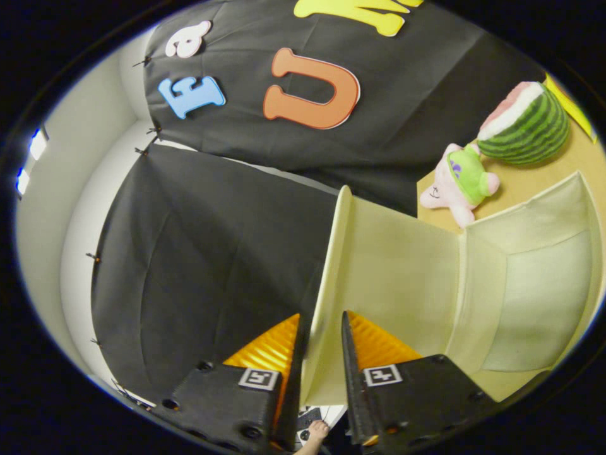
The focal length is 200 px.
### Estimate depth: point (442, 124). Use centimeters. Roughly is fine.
Looks like 41 centimeters.

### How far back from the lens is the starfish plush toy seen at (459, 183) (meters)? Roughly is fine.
That's 0.31 meters.

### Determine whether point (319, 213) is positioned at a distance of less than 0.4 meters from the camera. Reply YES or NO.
NO.

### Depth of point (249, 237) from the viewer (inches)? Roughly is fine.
Roughly 31 inches from the viewpoint.

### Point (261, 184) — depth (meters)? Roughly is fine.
I'd say 0.83 meters.

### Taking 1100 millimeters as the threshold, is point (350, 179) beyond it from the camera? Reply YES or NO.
NO.

